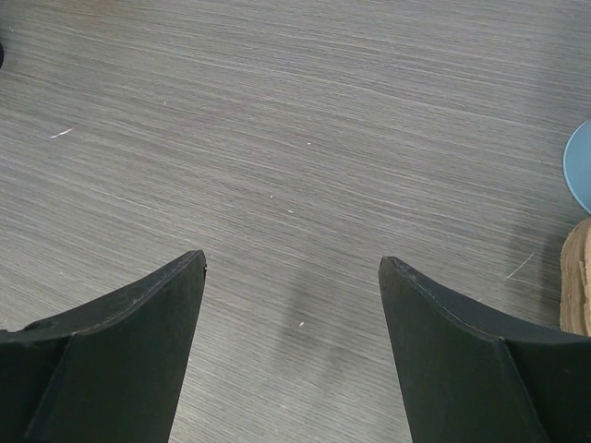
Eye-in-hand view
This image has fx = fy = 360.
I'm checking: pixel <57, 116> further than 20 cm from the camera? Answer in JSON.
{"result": true}

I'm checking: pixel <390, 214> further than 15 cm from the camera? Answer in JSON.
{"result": true}

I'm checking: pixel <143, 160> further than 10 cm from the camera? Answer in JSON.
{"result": true}

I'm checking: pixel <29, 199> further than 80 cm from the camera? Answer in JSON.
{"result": false}

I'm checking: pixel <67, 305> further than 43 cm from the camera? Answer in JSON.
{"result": false}

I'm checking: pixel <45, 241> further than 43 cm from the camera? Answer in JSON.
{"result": false}

